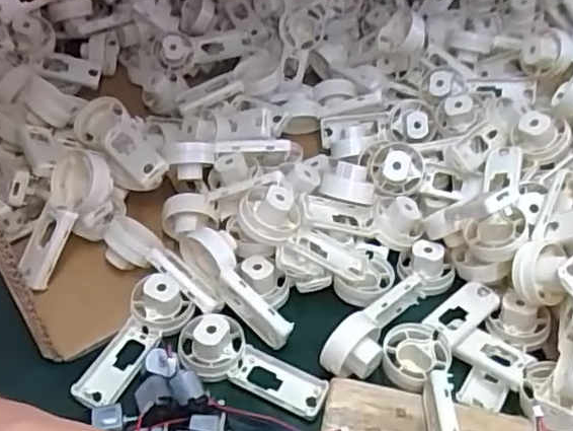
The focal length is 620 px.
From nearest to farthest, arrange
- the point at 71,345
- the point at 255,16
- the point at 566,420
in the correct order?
1. the point at 566,420
2. the point at 71,345
3. the point at 255,16

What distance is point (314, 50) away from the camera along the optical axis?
552 mm

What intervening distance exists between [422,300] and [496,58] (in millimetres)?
250

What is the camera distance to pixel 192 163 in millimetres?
427

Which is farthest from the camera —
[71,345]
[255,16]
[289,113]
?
[255,16]

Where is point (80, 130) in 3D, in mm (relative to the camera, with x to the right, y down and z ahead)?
(-154, -64, 464)

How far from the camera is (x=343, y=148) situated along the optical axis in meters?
0.474

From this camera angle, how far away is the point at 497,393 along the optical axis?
374 millimetres

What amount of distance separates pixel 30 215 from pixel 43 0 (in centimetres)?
22.1

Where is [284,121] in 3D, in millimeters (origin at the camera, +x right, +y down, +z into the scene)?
(-1, -78, 506)

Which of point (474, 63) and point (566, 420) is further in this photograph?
point (474, 63)

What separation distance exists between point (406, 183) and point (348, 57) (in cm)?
18.5

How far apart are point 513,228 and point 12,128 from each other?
0.350 m

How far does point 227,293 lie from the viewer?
401mm

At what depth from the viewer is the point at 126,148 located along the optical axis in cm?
43.9

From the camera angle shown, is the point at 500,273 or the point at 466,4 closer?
the point at 500,273

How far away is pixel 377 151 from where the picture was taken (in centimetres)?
46.5

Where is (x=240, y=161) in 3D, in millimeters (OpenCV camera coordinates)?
(-33, -38, 440)

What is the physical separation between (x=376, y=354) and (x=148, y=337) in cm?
14.0

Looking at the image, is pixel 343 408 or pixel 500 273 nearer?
pixel 343 408

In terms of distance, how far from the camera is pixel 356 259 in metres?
0.418

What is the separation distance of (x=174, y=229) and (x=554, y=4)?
419 millimetres

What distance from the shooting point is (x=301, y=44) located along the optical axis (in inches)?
21.72
